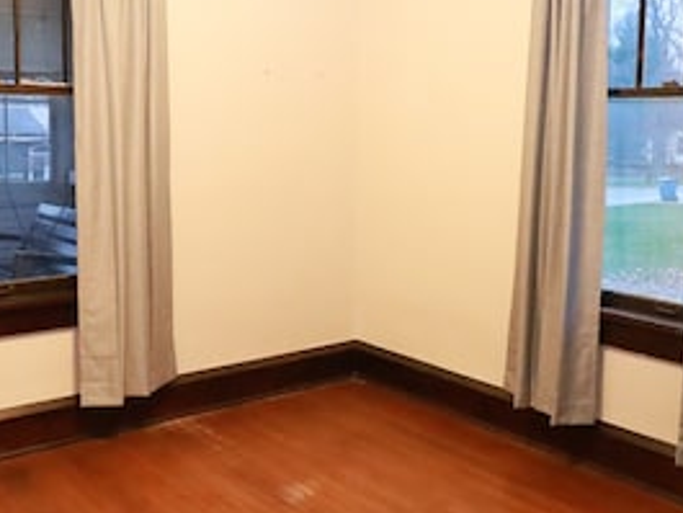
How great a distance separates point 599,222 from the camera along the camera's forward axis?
332cm

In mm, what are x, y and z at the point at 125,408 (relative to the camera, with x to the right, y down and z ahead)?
(-987, 682, 3754)

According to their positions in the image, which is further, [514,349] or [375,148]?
[375,148]

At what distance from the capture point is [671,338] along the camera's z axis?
10.5 ft

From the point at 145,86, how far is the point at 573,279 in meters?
1.97

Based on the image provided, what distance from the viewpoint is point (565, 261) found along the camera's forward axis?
336cm

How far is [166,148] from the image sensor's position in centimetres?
362

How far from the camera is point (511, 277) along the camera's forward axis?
3.77 metres

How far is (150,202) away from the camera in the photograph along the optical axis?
3.61m

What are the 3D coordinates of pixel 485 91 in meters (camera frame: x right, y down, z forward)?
(0.66, -0.77, 3.79)

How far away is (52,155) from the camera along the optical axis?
3538 mm

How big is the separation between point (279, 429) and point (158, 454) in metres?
0.59

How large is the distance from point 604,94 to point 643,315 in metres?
0.89

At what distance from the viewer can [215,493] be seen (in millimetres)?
3183

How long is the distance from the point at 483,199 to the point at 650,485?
1385 mm

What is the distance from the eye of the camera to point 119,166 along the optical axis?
3.45 meters

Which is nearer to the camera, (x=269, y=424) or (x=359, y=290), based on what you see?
(x=269, y=424)

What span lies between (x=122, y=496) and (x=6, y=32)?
1.94 m

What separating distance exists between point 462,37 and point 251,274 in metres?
1.55

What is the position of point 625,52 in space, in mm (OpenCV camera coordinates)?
(1148, -834, 3358)

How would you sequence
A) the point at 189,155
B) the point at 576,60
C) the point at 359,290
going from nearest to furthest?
1. the point at 576,60
2. the point at 189,155
3. the point at 359,290

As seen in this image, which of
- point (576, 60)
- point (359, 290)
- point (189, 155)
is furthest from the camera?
point (359, 290)

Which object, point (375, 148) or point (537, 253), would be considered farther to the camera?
point (375, 148)
